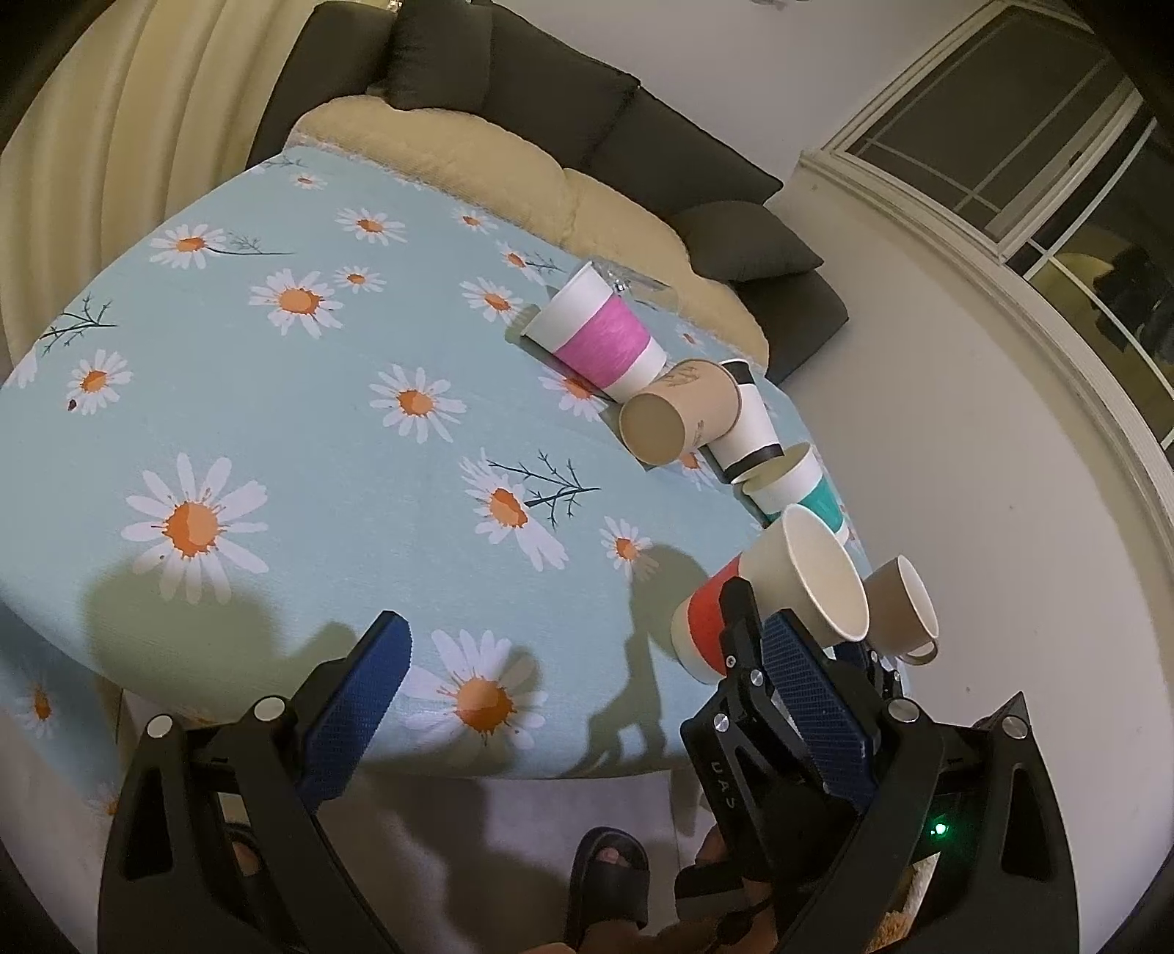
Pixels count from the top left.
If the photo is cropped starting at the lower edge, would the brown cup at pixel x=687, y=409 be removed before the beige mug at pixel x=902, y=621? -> no
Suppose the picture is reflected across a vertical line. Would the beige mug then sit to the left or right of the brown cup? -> left
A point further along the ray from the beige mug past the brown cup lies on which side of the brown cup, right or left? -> left
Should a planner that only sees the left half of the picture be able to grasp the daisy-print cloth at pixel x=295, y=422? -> yes
